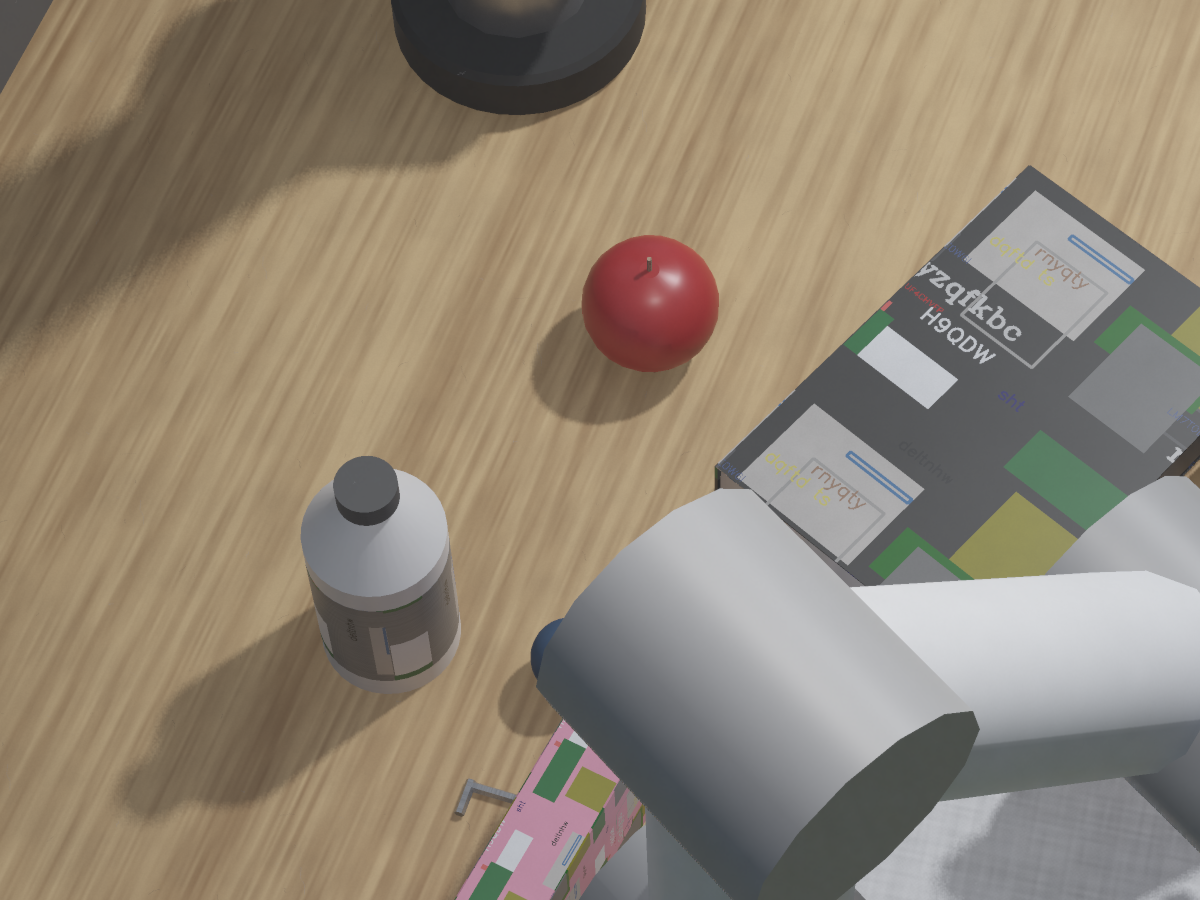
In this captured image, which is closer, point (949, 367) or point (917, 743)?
point (917, 743)

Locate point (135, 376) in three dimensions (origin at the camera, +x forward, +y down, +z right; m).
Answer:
(1.785, -0.038, -0.243)

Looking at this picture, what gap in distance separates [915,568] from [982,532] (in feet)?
0.129

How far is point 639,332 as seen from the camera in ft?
5.672

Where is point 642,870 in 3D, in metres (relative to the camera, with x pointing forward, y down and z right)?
(1.377, 0.170, 0.017)

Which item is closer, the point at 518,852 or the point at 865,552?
the point at 518,852

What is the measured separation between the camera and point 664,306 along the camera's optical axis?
1.726 metres

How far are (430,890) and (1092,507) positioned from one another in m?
0.378

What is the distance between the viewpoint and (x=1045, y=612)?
49.71 inches

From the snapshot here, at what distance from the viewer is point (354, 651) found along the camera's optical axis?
1655 millimetres

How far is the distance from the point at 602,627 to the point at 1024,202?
684 millimetres

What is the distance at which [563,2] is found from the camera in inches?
72.13

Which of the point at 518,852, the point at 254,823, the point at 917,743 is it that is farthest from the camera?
the point at 254,823

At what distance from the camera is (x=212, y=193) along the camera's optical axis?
1840mm

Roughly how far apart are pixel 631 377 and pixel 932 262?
6.58 inches

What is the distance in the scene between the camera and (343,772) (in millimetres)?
1671

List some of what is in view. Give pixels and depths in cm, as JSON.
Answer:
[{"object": "book", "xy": [988, 402], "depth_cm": 172.3}]

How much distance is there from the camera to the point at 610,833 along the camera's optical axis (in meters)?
1.592
